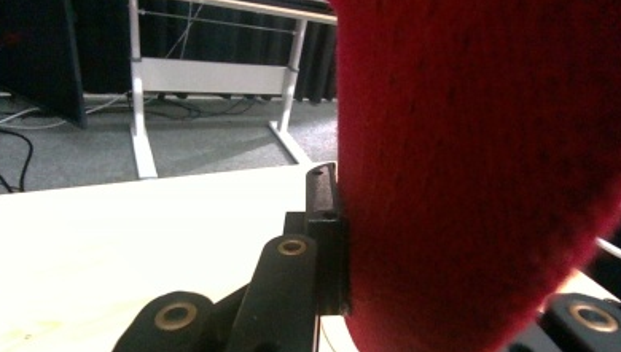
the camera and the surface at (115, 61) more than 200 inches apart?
no
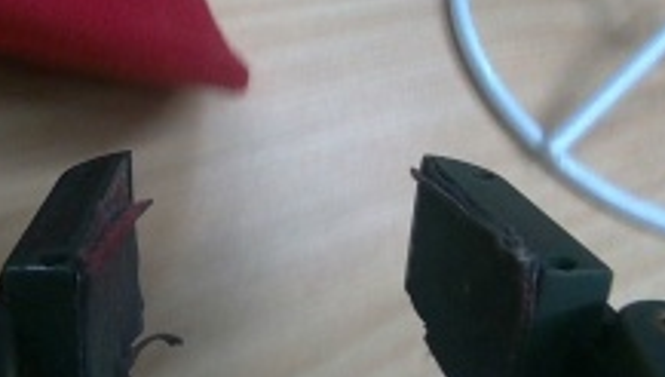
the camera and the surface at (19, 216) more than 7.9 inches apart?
no
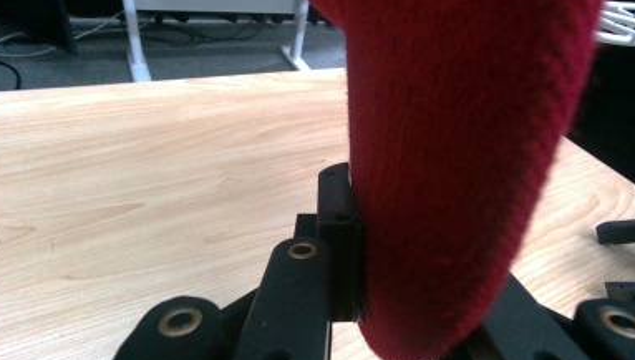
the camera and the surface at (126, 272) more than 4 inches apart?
yes
